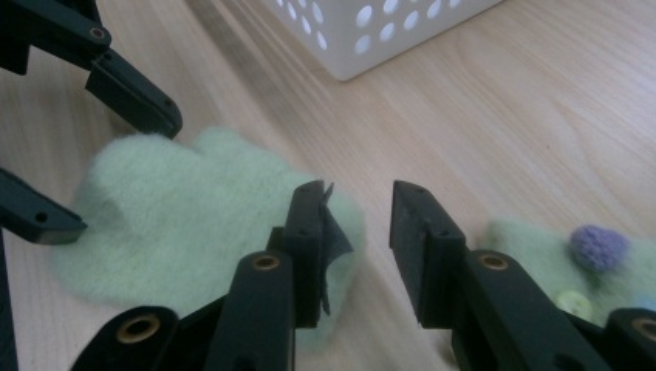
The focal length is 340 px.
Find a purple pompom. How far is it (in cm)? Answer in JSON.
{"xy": [597, 246], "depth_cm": 11.3}
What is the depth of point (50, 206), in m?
0.111
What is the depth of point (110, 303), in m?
0.130
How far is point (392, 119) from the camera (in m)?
0.170
